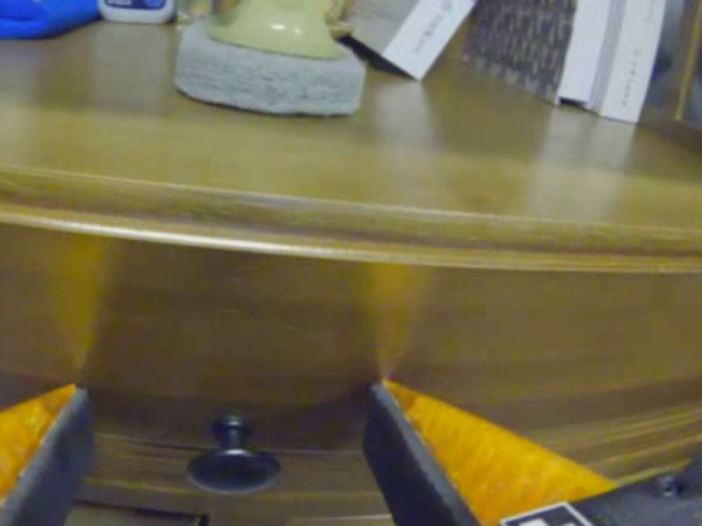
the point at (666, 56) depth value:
306 mm
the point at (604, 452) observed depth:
206 mm
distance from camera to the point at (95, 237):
109 mm
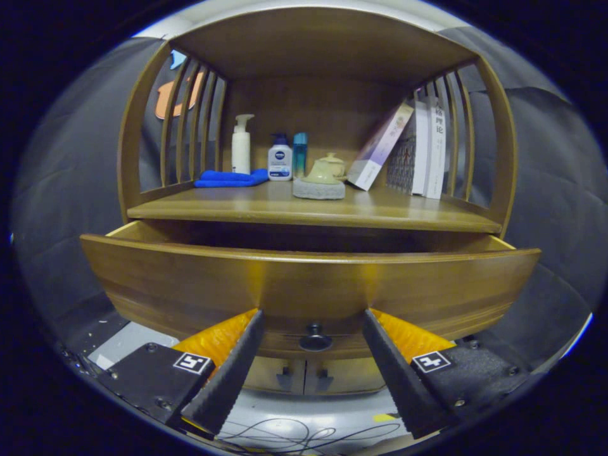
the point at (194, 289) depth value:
135 mm
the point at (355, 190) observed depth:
381 mm
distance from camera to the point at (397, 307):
136 mm
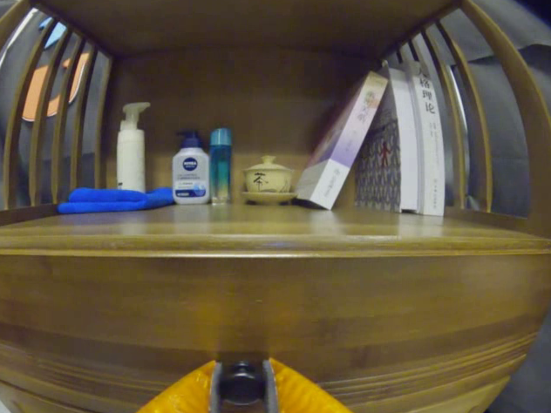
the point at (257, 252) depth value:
117 mm
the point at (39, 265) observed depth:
103 mm
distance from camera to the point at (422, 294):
124 mm
